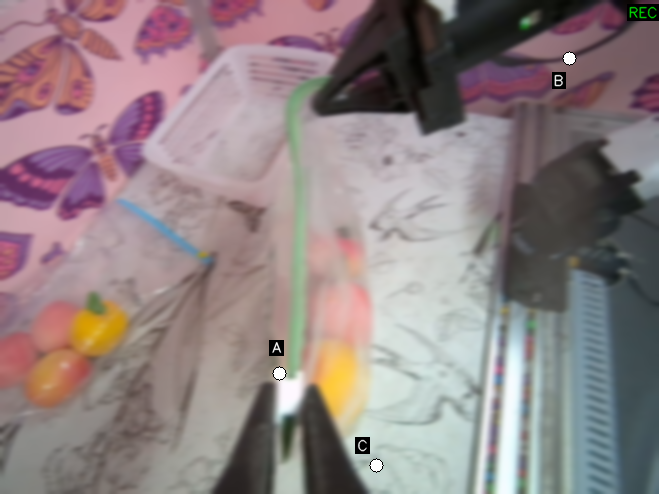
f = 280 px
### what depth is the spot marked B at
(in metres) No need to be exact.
0.54

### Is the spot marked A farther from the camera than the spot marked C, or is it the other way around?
spot marked C

